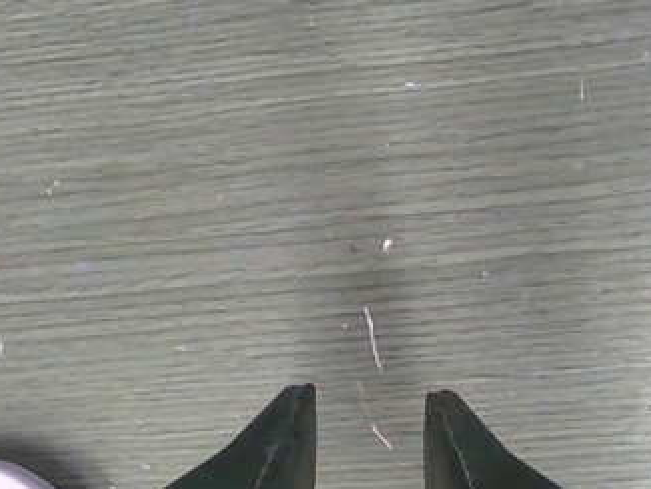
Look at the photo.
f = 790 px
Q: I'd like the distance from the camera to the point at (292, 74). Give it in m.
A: 0.211
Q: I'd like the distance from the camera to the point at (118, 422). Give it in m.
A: 0.219
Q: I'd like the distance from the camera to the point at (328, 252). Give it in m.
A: 0.209
